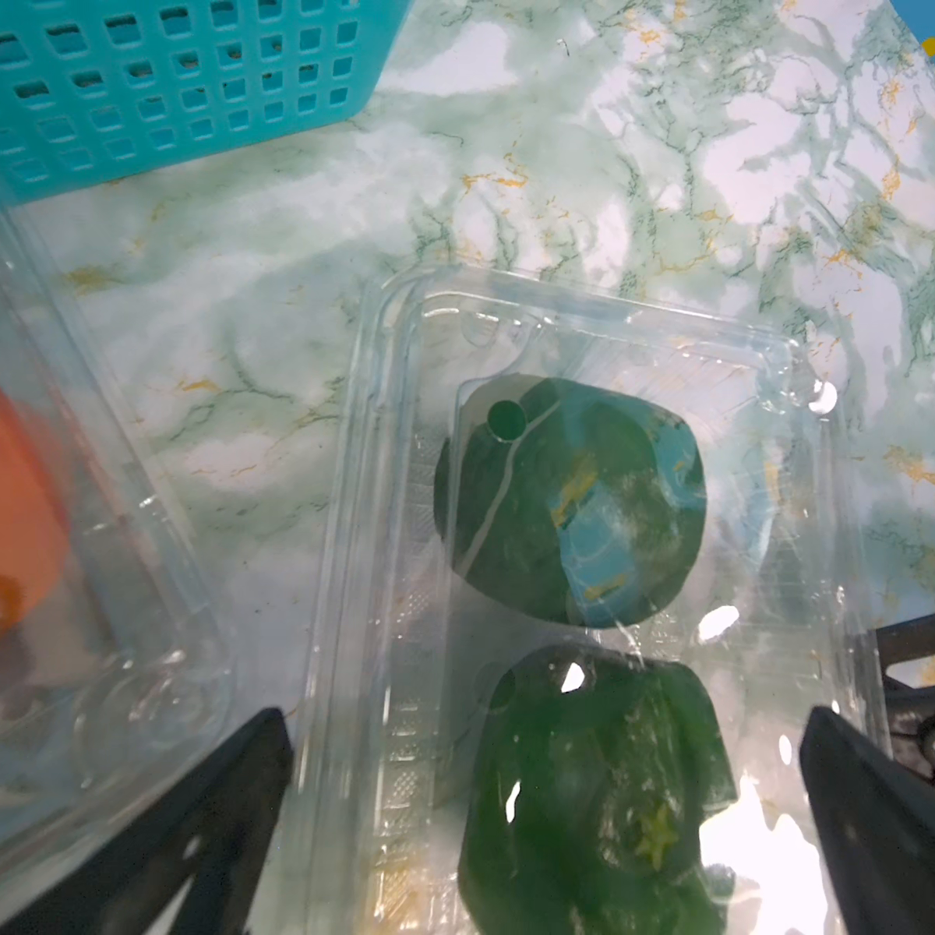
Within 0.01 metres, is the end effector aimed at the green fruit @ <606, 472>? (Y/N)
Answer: N
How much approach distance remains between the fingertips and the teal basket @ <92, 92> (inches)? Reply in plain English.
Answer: Measured along the approach axis, the fingertips are short of the teal basket @ <92, 92> by 3.3 inches.
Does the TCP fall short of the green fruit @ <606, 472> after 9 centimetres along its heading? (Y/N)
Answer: N
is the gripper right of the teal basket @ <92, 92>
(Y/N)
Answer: Y
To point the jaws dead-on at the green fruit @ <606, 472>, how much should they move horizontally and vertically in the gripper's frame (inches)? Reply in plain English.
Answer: The in-plane displacement from the gripper axis to the green fruit @ <606, 472> amounts to 0.7 inches right and 0.9 inches up.
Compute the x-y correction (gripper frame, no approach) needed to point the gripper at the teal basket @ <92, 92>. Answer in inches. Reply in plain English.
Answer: The alignment correction needed for the teal basket @ <92, 92> in the tool frame is 4.2 inches left and 4.0 inches up.
